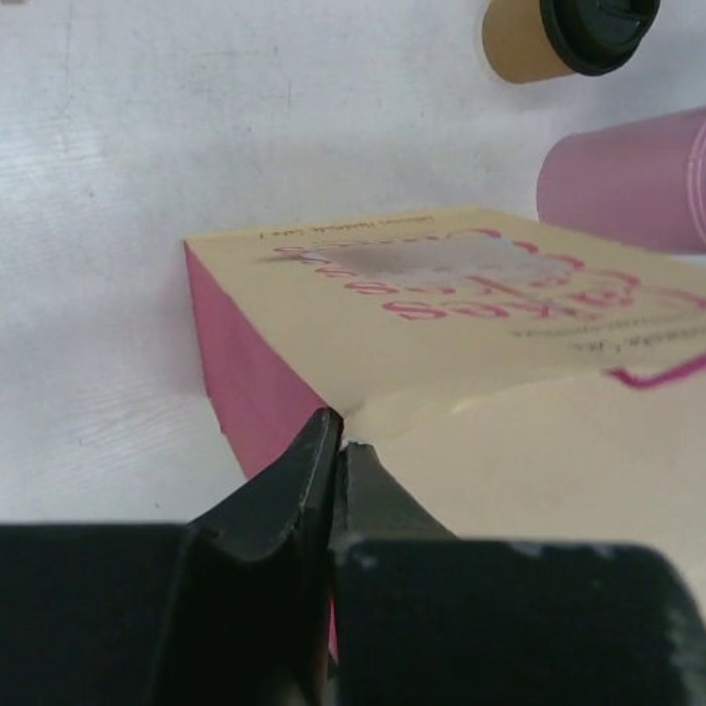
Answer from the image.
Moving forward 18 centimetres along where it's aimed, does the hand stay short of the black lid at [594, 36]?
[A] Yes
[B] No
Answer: [A] Yes
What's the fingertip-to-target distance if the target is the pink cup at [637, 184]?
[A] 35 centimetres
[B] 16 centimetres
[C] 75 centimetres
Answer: [A] 35 centimetres
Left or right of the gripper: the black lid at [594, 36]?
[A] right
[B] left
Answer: [A] right
